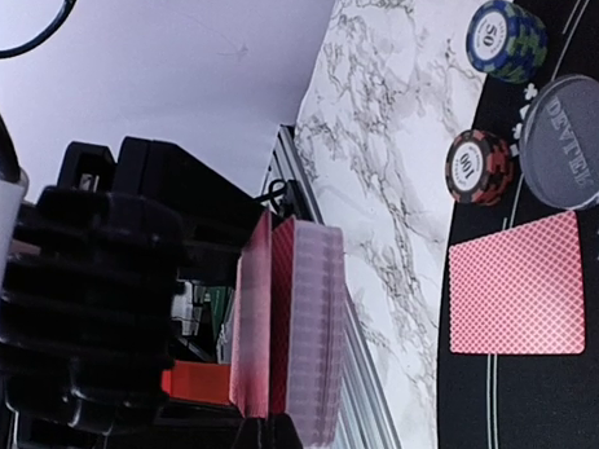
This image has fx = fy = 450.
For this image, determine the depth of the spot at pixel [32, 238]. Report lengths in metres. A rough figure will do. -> Around 0.06 metres.
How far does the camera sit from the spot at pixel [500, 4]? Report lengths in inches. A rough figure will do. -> Around 7 inches.
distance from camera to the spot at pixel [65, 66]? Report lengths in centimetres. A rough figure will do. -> Around 52 centimetres.
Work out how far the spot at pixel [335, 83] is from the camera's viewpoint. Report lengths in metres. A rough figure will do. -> Around 0.46 metres.
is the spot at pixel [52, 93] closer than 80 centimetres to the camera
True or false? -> True.
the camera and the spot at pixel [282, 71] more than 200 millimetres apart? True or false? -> True.
